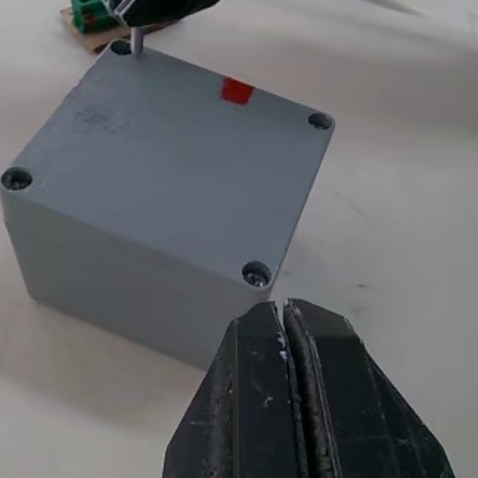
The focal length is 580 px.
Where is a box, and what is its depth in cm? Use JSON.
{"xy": [155, 196], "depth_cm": 14.8}
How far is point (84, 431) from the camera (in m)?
0.170
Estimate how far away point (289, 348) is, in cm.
7.8
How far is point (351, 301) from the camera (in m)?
0.208
